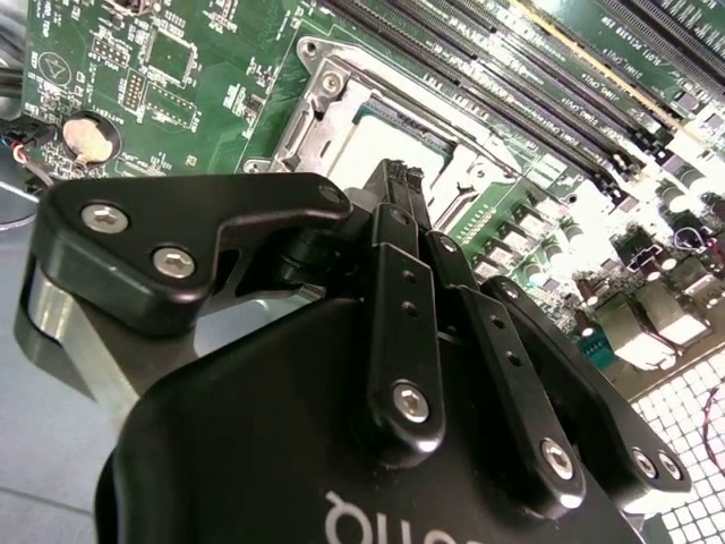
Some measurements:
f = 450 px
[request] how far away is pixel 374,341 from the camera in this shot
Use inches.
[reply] 3.0 inches
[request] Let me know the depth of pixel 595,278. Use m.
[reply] 0.224 metres
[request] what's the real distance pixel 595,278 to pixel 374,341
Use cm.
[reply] 18.7 centimetres
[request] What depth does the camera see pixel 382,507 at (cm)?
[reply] 6.0 centimetres
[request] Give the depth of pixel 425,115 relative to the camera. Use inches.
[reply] 7.0 inches
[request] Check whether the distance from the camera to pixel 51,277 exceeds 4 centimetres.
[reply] Yes
